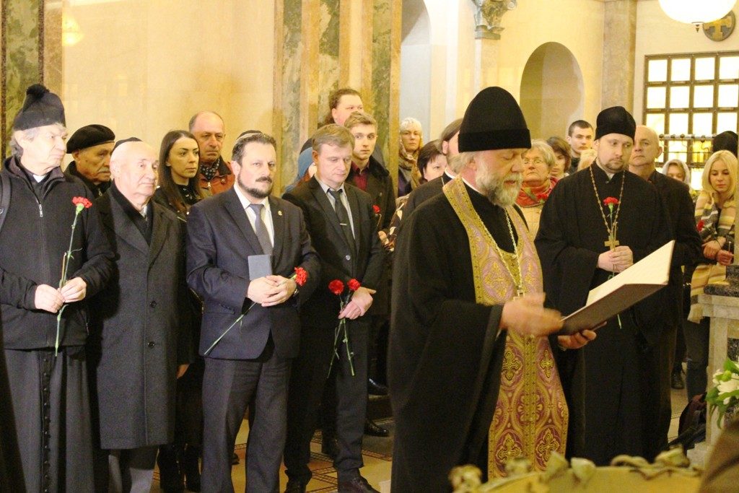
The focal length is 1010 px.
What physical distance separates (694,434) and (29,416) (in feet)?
12.5

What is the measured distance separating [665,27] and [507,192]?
11449 millimetres

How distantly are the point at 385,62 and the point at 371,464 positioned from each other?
395 centimetres

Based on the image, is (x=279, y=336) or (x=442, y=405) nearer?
(x=442, y=405)

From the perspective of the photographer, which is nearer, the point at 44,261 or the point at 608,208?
the point at 44,261

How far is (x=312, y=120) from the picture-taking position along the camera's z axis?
836 cm

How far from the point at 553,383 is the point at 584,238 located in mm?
2099

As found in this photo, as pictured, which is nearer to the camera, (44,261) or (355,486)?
(44,261)

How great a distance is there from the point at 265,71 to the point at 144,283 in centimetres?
403

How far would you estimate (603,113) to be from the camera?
587 cm

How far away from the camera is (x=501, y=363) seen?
3.65m

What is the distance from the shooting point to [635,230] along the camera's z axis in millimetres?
5836

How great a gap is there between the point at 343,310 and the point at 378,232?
807 mm

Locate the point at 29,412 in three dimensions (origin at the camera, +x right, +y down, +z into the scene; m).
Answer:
(-1.49, 0.73, 4.45)

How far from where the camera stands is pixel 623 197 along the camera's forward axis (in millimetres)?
5887

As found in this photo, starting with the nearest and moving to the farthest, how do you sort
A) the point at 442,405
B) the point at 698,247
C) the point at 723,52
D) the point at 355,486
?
the point at 442,405 → the point at 355,486 → the point at 698,247 → the point at 723,52

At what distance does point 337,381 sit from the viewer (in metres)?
5.75

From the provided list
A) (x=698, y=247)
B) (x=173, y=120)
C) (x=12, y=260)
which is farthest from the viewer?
(x=173, y=120)

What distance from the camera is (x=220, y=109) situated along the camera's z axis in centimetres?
846

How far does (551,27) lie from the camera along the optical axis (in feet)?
43.4

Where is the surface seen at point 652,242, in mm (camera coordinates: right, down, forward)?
(1636, -21, 5859)

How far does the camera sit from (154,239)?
4.97m

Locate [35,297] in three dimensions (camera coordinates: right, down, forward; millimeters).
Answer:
(-1450, 219, 4398)
